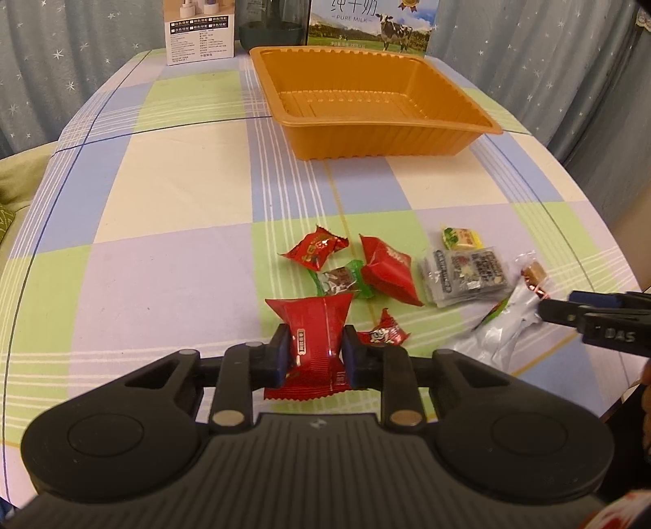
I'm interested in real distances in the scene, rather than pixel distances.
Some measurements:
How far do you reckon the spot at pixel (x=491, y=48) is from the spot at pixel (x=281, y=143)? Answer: Approx. 89.3 cm.
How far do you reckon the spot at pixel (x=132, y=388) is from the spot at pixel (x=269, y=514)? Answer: Approx. 5.1 cm.
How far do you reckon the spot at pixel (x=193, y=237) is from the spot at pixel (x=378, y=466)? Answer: Approx. 22.1 cm.
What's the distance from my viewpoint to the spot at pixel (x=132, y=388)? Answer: Approx. 6.4 cm.
